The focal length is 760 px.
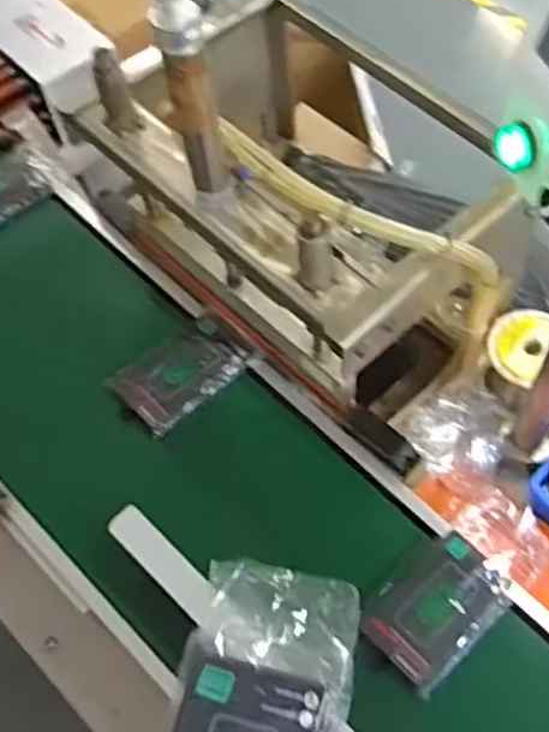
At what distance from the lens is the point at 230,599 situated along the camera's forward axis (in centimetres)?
44.1

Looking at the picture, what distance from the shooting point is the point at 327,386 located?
769mm

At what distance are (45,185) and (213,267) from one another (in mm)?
283

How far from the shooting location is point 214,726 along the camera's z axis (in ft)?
1.33

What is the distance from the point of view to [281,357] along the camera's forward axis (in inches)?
32.53

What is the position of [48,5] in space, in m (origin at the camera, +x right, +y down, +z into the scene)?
(-0.322, -0.522, 1.196)

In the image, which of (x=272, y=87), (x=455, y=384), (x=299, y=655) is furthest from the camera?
(x=272, y=87)

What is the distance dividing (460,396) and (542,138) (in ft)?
1.33

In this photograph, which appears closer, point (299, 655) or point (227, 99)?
point (299, 655)

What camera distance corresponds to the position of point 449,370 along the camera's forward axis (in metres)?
0.85

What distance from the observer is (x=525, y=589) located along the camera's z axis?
0.67 metres

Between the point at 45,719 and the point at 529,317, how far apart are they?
1.25 meters

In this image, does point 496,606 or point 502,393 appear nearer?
point 496,606

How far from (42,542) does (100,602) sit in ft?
0.28

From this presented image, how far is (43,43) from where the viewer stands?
120.3 cm

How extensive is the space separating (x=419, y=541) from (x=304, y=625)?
30.0 centimetres

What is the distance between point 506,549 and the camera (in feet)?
2.29

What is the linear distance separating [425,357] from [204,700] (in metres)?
0.55

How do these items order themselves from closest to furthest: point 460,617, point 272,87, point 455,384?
point 460,617
point 455,384
point 272,87

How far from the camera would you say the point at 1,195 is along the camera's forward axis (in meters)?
0.97

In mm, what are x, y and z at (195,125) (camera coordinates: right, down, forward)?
(-59, -186, 620)

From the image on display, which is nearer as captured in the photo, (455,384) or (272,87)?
(455,384)

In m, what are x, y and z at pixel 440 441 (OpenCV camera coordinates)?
(0.187, 0.085, 0.827)
